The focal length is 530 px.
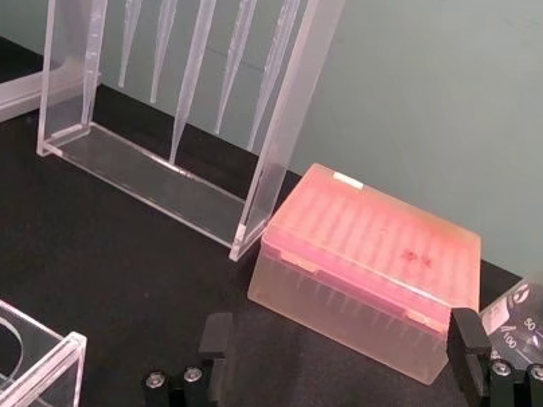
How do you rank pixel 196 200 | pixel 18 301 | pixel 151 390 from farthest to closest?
1. pixel 196 200
2. pixel 18 301
3. pixel 151 390

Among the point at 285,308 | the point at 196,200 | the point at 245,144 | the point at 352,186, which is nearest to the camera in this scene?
the point at 285,308

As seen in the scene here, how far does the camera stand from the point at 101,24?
0.32m

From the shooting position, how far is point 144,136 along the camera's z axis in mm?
413

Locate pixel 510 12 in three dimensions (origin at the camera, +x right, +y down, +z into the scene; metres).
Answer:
(0.278, -0.222, 0.584)

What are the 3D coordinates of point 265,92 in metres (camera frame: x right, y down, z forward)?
(-0.003, -0.062, 0.290)

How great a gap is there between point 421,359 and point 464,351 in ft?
0.47

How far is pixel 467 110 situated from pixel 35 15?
0.66 metres

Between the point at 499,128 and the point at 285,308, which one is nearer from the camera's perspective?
the point at 285,308

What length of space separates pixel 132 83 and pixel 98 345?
62.6 centimetres

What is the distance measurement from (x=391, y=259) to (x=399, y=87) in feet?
1.46

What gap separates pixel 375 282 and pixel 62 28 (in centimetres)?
23.2

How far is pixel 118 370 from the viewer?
248 mm

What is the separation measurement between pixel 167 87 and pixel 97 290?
56.5cm

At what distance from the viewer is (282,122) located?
286 mm

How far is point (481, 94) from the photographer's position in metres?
0.65

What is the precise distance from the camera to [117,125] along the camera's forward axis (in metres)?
0.42

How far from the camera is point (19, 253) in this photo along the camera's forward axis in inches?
11.19

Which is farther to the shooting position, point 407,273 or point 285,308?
point 285,308

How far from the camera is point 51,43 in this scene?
31.3cm

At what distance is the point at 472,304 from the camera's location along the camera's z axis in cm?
27.0

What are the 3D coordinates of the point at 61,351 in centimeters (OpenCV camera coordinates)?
(-5.8, 4.1, 15.3)
